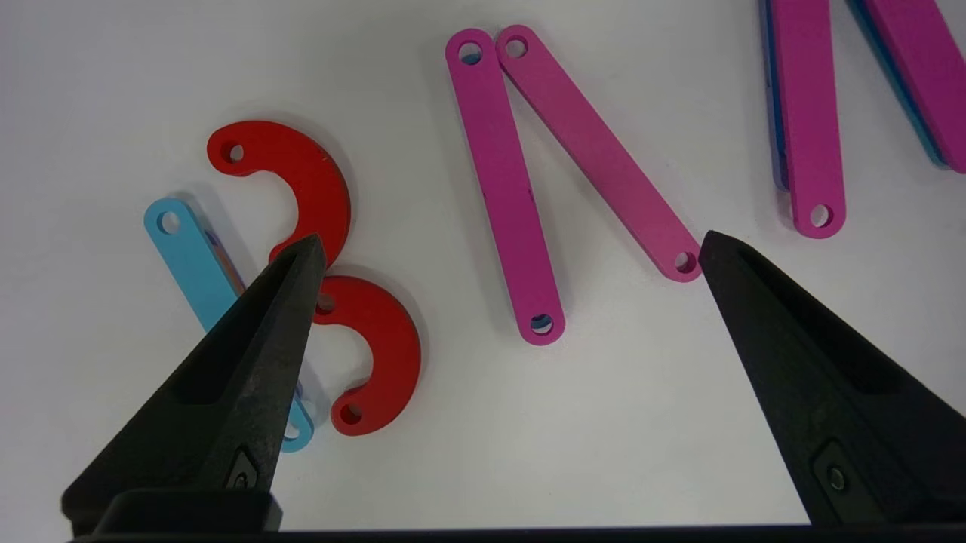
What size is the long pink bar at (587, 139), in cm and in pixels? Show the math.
True size ~ 12.8 cm
Endpoints: (503, 31), (695, 278)
Size in the image = sqrt((695 - 503)**2 + (278 - 31)**2) = 313 px
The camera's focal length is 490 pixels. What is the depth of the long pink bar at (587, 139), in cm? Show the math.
Distance from the camera = focal length * true size / size in the image = 490 * 12.8 / 313 = 20.0 cm
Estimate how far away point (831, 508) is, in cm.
7.8
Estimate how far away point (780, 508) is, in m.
0.223
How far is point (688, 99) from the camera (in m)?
0.201
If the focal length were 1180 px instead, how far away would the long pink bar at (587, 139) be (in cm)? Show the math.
Distance from the camera = focal length * true size / size in the image = 1180 * 12.8 / 313 = 48.3 cm
